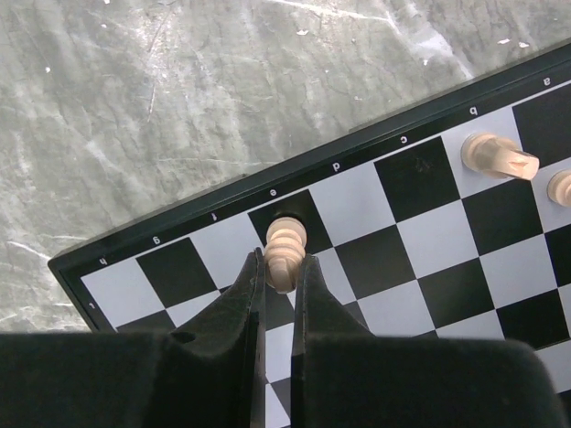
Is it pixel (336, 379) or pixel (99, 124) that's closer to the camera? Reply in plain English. Of pixel (336, 379) and pixel (99, 124), the lower depth value goes to pixel (336, 379).
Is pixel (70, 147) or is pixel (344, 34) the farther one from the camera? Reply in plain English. Seen from the camera, of pixel (70, 147) and pixel (344, 34) the further one is pixel (70, 147).
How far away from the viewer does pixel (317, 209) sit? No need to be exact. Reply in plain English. Measured from the camera, pixel (317, 209) is 187 millimeters away.
